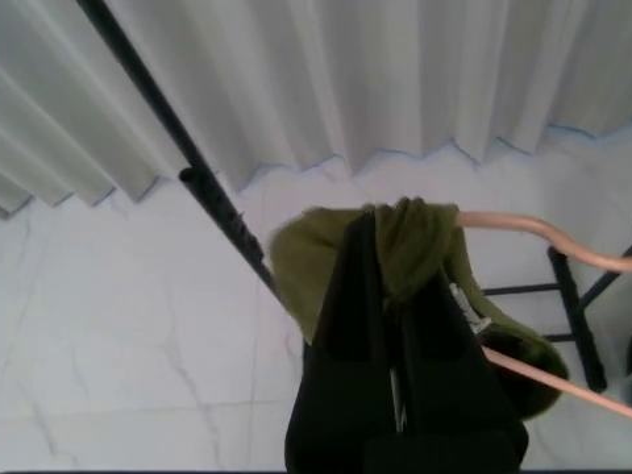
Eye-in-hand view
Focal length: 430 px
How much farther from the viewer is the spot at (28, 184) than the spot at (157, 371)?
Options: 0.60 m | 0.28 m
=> 0.28 m
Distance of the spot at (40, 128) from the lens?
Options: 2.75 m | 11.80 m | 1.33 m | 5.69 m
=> 1.33 m
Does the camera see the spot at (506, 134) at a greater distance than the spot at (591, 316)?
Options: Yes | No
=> Yes
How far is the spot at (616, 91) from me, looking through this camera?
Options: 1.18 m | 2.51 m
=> 1.18 m
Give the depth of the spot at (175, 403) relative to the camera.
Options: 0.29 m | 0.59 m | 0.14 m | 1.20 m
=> 1.20 m
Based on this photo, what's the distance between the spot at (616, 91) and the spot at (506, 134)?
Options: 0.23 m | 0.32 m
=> 0.32 m
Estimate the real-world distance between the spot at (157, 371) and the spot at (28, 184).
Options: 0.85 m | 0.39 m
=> 0.85 m
